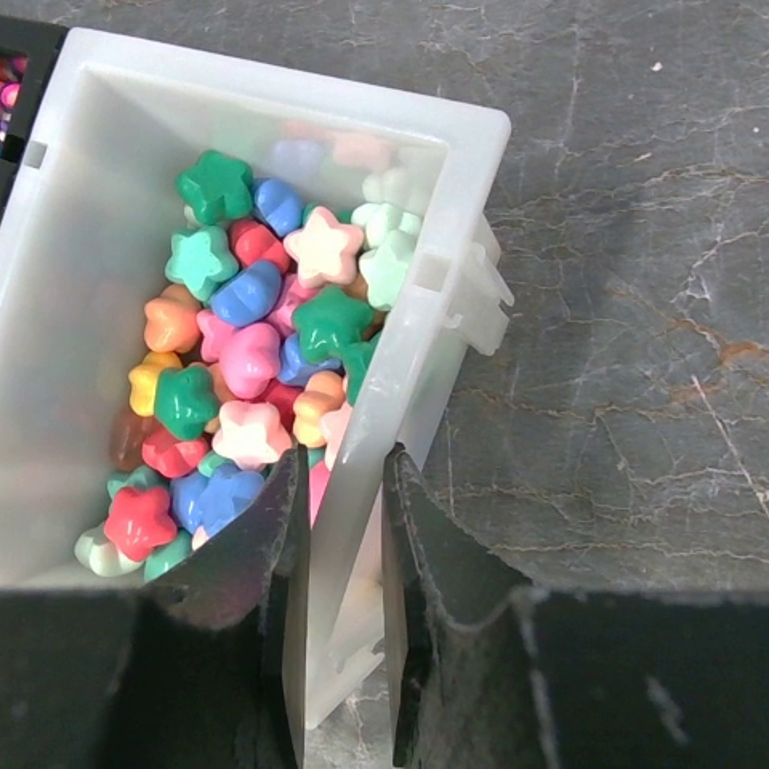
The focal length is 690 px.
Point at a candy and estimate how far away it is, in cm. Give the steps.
Position in the image: (250, 353)
Edges: (230, 390), (273, 327)
Span in pixels = sqrt((273 - 230)^2 + (390 - 327)^2) = 76 px
Physical span: about 2.3 cm
Distance from the camera = focal length * physical span / span in pixels = 690 * 2.3 / 76 = 20.9 cm
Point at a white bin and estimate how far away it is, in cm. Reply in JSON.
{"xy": [82, 241], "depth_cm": 19.2}
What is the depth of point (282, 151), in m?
0.186
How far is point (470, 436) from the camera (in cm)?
21.2
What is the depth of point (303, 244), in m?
0.206
